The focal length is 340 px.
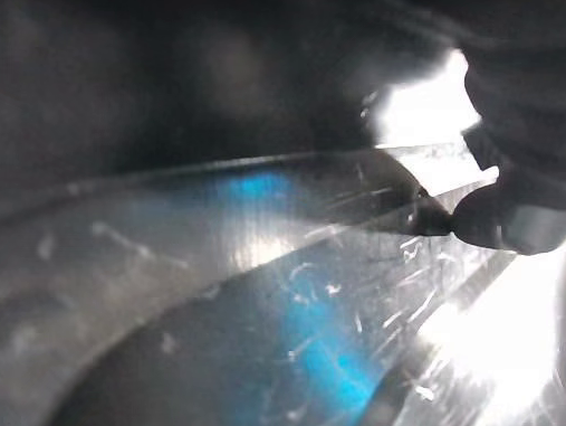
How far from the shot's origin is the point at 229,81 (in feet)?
0.219

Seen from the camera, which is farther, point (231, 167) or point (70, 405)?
point (231, 167)

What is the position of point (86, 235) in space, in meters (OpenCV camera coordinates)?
(-0.036, 0.004, 0.066)

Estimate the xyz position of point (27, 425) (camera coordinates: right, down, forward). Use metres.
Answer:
(-0.039, 0.032, 0.054)

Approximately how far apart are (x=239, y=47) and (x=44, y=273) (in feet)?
0.170

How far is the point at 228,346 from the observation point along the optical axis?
3.07 inches

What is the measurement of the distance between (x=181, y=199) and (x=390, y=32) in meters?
0.055

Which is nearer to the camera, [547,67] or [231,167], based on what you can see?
[547,67]

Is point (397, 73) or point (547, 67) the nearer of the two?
point (547, 67)

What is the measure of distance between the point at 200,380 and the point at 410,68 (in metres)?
0.083

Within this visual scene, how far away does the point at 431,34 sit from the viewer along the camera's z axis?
0.063m

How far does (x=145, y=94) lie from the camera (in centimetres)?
6.3

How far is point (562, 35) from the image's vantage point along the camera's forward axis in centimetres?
4.5

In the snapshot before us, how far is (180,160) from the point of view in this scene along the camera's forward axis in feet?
0.246

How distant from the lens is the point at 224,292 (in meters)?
0.077

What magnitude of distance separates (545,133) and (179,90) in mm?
69

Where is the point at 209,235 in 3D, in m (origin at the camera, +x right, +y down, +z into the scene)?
(-0.016, 0.005, 0.077)

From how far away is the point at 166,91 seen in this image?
0.212 ft

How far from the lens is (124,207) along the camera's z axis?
0.230 ft

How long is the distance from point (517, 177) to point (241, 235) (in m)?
0.066

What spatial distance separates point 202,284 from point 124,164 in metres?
0.029
